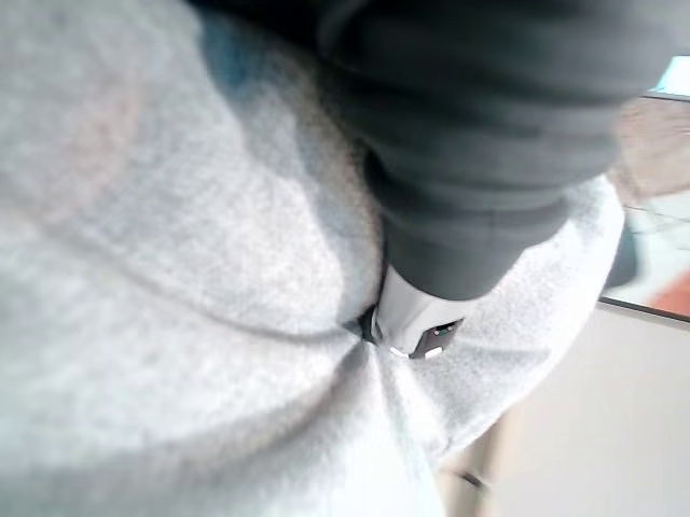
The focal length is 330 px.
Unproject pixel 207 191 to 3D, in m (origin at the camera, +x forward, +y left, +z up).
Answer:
(0.066, 0.029, 0.015)

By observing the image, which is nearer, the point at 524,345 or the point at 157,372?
the point at 157,372

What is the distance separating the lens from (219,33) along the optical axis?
0.063 m

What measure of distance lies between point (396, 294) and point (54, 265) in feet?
0.218

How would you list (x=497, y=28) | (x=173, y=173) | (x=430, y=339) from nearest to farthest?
(x=497, y=28) < (x=173, y=173) < (x=430, y=339)

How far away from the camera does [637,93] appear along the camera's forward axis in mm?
50

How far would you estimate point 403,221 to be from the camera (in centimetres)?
7.1

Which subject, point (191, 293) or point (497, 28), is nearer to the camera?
point (497, 28)

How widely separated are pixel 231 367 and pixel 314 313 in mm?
22

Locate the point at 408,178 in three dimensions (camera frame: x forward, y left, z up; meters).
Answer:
(0.066, -0.011, 0.018)

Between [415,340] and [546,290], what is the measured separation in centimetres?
5.0

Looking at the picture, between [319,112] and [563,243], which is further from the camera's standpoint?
[563,243]

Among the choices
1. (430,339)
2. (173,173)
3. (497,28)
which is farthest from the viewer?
(430,339)

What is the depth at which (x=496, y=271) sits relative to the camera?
0.251 ft

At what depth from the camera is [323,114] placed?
75 millimetres

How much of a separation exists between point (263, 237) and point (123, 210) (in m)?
0.026

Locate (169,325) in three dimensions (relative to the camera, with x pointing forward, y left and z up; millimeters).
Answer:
(60, 34, -11)

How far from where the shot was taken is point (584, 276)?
108mm

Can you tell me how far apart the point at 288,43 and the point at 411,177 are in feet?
0.125

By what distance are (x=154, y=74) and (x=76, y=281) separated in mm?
40

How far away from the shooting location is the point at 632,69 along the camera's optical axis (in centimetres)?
4.5

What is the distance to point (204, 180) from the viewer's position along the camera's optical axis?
66 mm

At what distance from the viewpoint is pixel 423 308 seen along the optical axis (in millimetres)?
82
